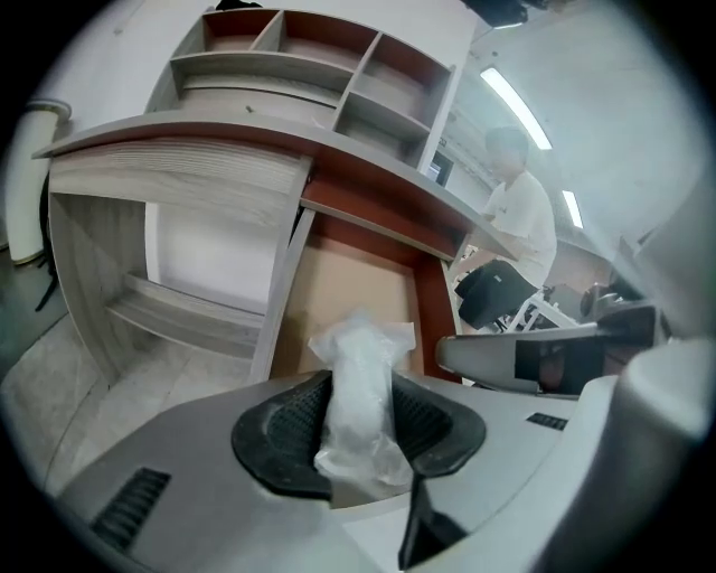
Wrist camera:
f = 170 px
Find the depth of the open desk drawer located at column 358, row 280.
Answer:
210 millimetres
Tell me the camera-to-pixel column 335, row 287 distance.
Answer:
192 millimetres
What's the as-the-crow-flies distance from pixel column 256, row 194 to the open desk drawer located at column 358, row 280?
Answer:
146 millimetres
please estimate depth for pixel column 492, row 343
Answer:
76 millimetres
